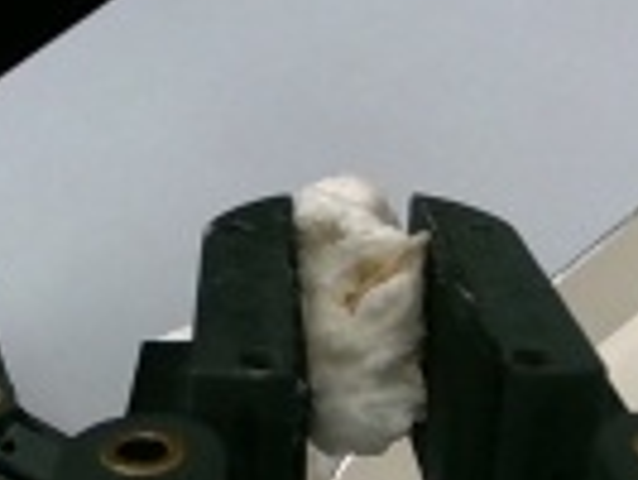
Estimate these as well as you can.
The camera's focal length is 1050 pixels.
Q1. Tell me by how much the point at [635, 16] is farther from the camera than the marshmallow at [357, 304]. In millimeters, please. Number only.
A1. 218

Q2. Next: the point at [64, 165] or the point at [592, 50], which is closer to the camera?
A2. point at [592, 50]

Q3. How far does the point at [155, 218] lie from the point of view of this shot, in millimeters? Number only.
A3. 358

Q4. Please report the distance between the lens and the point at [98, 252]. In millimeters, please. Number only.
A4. 361

